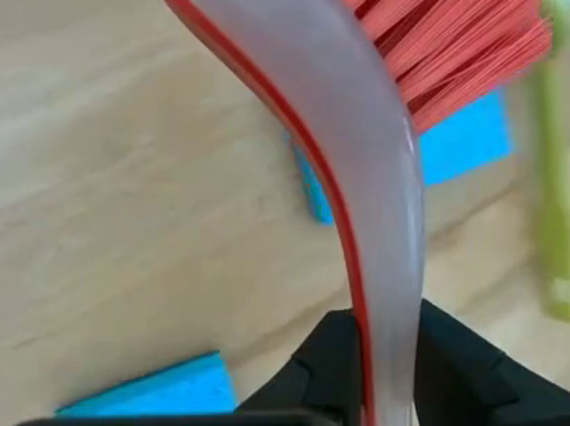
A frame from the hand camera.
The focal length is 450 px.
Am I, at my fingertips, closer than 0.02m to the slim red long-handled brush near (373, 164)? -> No
